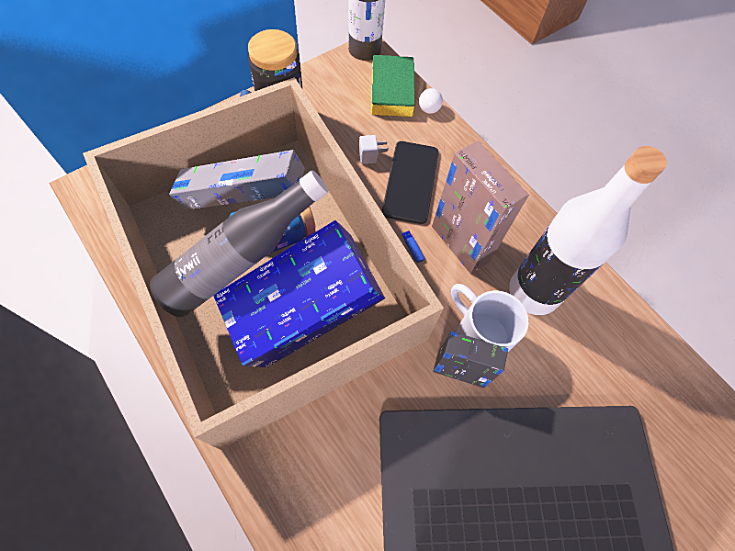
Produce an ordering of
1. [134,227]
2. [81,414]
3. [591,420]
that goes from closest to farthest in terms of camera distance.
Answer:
[591,420] → [134,227] → [81,414]

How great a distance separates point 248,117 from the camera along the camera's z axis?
0.725m

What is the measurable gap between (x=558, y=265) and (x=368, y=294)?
22.5cm

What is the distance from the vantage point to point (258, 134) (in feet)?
2.508

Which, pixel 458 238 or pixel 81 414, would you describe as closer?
pixel 458 238

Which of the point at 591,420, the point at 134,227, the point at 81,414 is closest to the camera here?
the point at 591,420

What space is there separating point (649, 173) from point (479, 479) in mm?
389

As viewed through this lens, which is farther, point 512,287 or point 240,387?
point 512,287

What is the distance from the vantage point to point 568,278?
0.601 metres

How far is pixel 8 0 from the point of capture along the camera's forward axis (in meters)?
0.832

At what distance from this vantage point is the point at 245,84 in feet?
4.195

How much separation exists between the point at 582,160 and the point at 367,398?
4.227ft

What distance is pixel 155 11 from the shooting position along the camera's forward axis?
3.264 ft

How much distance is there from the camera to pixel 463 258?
72.7 cm

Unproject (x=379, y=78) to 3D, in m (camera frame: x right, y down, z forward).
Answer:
(0.021, -0.332, 0.848)

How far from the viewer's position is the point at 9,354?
832mm

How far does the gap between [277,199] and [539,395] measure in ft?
1.377

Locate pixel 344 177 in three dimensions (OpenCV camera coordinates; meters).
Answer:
(-0.031, -0.131, 0.675)

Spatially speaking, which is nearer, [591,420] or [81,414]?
[591,420]

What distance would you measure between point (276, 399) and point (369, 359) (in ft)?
0.410

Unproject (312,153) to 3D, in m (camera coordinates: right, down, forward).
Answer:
(-0.084, -0.186, 0.770)

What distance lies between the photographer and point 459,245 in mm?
717

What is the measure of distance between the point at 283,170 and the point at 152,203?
254 mm
